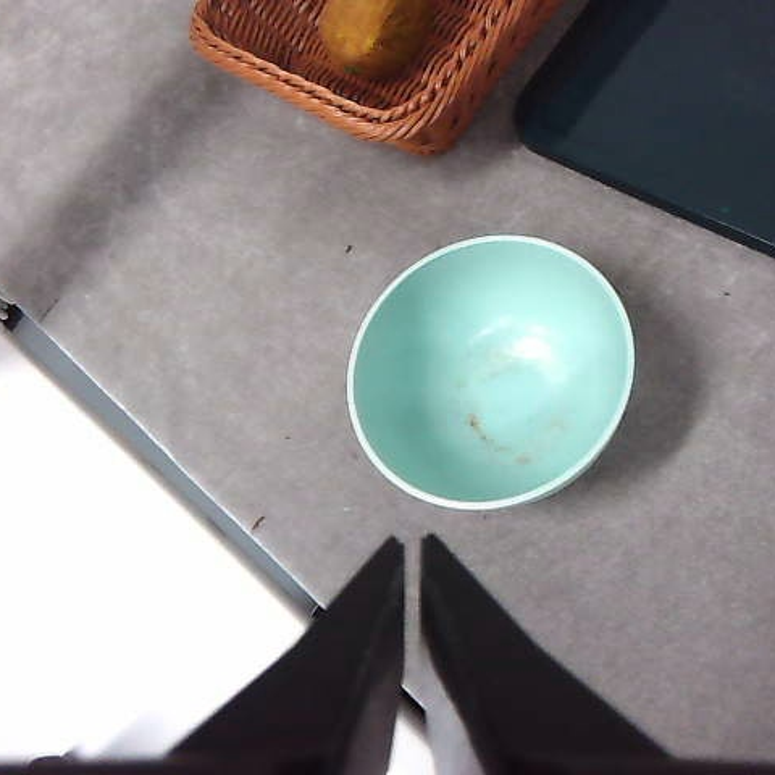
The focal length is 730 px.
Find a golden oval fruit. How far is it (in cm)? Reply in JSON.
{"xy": [378, 28], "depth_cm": 39.9}
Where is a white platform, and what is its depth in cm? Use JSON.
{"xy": [39, 567], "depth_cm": 40.5}
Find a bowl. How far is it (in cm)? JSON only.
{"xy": [491, 370], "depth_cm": 35.3}
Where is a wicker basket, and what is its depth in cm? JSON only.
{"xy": [362, 86], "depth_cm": 43.9}
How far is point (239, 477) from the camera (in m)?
0.384
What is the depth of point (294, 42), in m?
0.466
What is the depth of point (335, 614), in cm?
9.4
